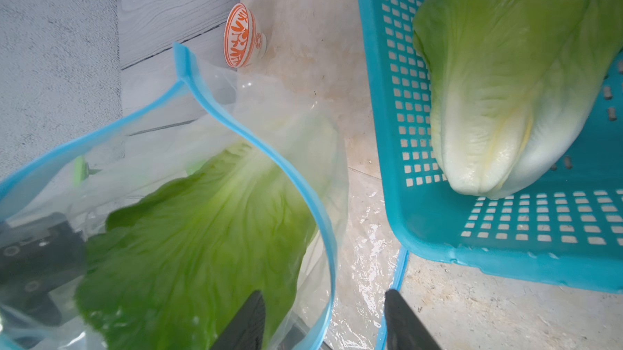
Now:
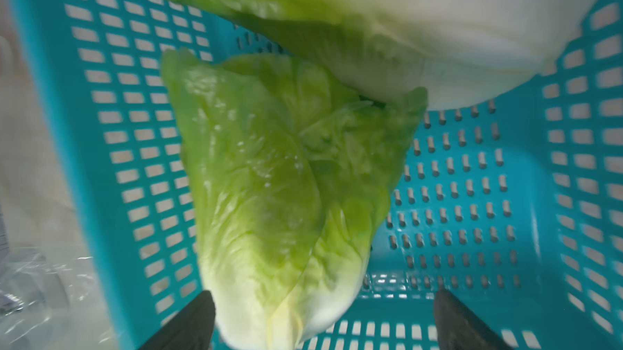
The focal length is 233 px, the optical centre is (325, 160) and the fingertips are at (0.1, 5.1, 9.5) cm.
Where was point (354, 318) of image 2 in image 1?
[552, 189]
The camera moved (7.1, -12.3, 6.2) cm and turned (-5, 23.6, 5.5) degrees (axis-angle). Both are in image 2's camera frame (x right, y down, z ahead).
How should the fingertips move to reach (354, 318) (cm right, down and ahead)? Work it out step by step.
In image 1: (552, 189)
Lens distortion: small
Corrected for the turn = (552, 189) rotated by (5, -23.6, -5.5) degrees = (413, 151)
Shift in y = 151 − 318 = -167 px
Pixels from centre = 151 − 160 = -9 px
Depth = (focal length × move down − pixels from centre × move ahead) / shift = (233 × (-12.3) − (-9) × 6.2) / (-167) = (-2865.9 − (-55.8)) / (-167) = -2810.1 / (-167) = 16.8 cm
Right of the camera ≈ 2.1 cm
Down from the camera ≈ 10.6 cm
From the fingertips = (right, down, depth) − fingertips = (2.1, 10.6, 16.8) − (0.1, 5.1, 9.5) = (2.0, 5.5, 7.3) cm
Between the fingers? no
